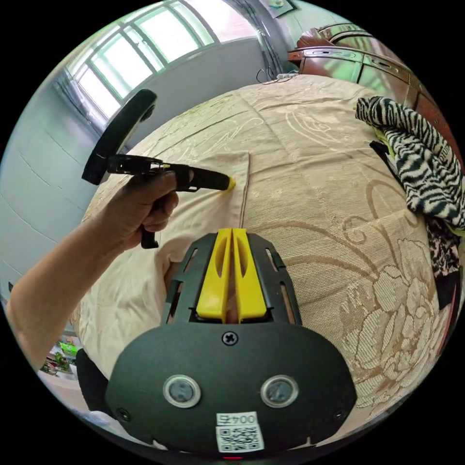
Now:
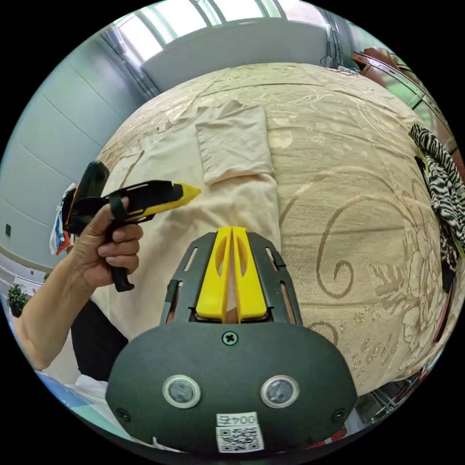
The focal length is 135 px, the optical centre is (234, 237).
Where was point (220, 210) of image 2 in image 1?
[139, 304]
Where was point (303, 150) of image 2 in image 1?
[197, 226]
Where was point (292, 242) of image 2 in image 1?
hidden
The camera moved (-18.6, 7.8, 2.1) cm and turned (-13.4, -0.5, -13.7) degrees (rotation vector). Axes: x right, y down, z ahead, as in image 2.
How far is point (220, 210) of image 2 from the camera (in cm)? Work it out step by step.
In image 1: (139, 304)
Lens distortion: too large to triangulate
Estimated depth ~ 21.3 cm
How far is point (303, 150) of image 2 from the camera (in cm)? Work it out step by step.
In image 1: (197, 226)
Lens distortion: too large to triangulate
Estimated depth ~ 21.0 cm
